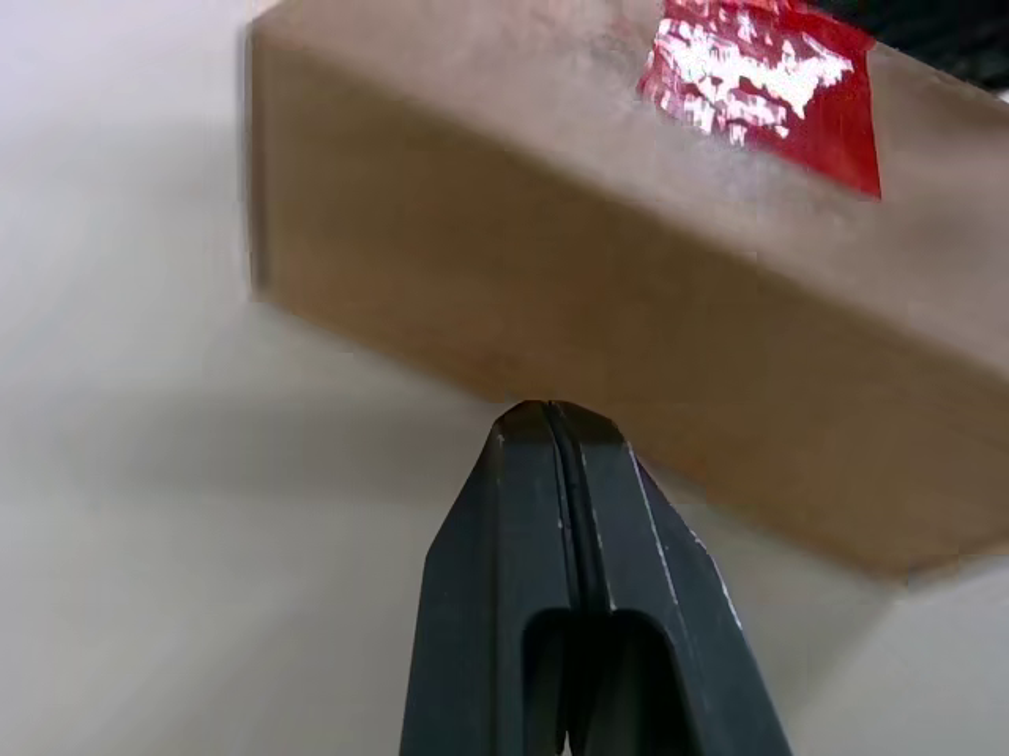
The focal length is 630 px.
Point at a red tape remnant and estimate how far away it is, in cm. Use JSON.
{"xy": [768, 74], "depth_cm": 10.2}
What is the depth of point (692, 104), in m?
0.089
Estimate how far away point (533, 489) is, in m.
0.066
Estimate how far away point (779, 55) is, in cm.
10.7
